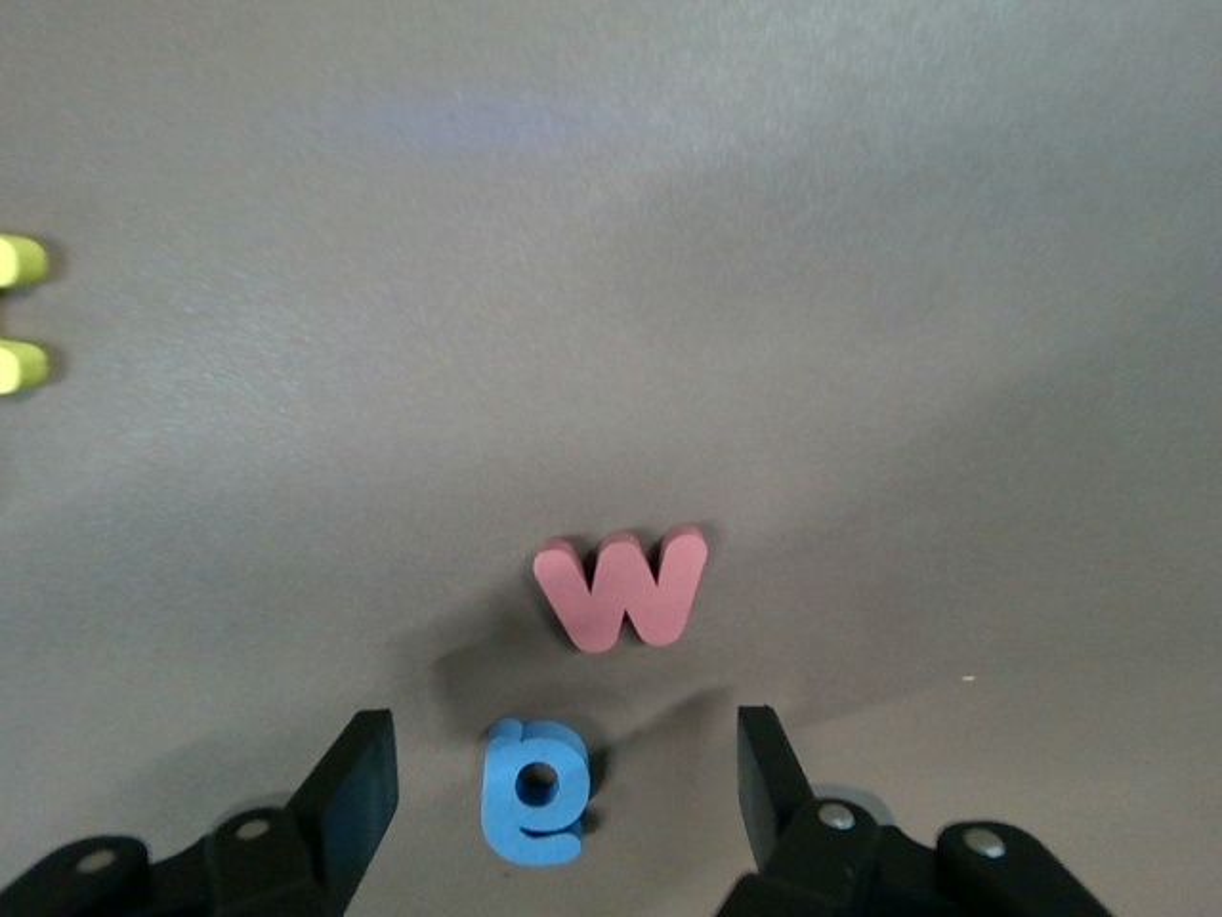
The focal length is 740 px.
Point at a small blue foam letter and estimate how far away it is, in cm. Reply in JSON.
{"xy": [531, 816], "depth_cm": 15.8}
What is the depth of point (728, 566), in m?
0.158
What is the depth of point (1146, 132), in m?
0.143
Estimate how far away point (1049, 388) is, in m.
0.153
